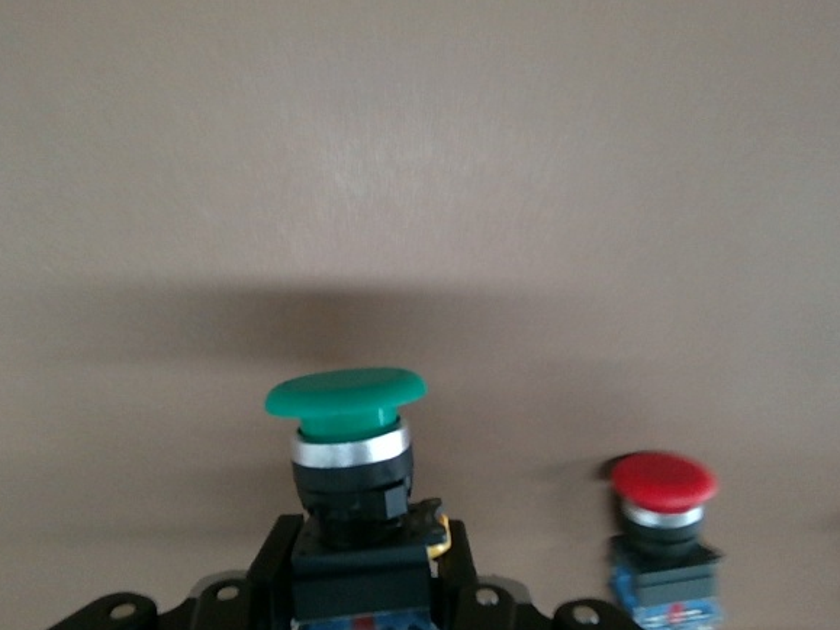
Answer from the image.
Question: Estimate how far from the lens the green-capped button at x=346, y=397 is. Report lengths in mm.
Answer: 133 mm

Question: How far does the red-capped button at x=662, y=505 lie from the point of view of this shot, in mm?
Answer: 218 mm

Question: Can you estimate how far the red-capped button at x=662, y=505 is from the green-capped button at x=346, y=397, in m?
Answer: 0.151 m

